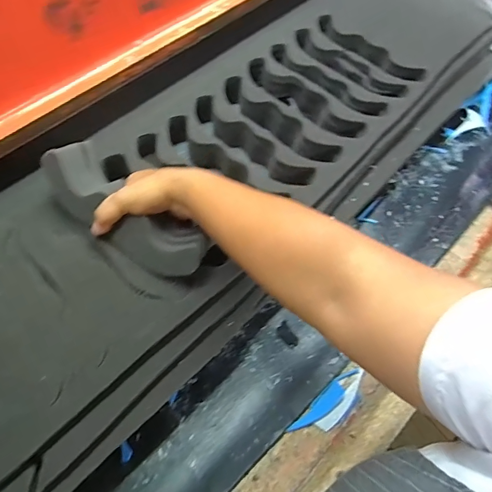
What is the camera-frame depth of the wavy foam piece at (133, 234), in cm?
47.1
